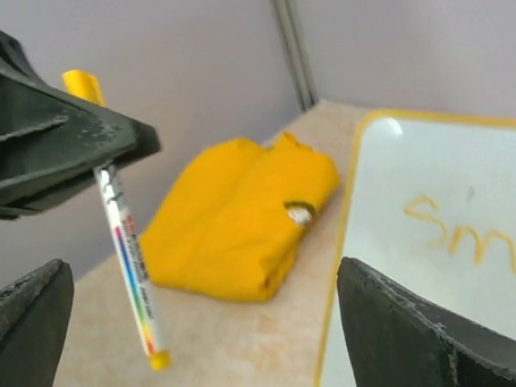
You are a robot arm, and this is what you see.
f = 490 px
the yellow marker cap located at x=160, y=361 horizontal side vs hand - left
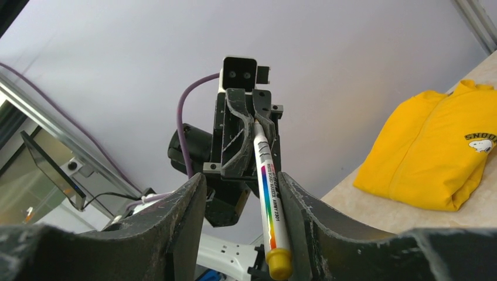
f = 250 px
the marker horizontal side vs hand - right
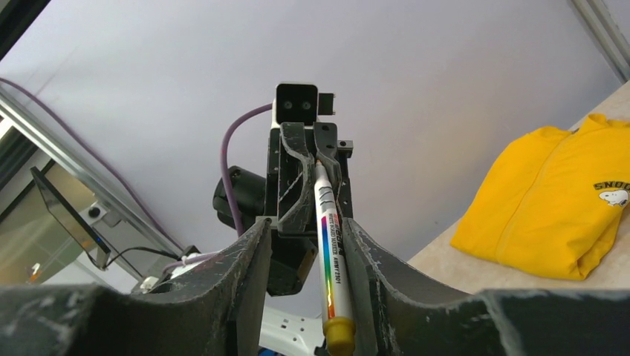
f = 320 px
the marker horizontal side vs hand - right
